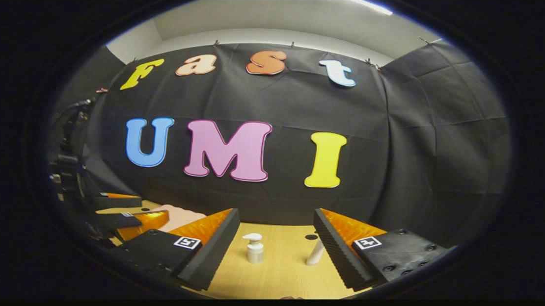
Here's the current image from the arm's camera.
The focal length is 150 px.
> Which is farther away in this picture, point (282, 265) or point (263, 158)?
Point (263, 158).
> If I'm looking through this camera, how far away is point (179, 148)?
55.8 cm.
> Would you say point (311, 70) sits under 100 cm away from the camera?
Yes.
> Say the depth of point (308, 169).
58.7 cm.
> Give me the range from the camera to point (206, 110).
56.0 cm.
> How far away does point (266, 198) sit from the point where this was shot?
58.8 cm.
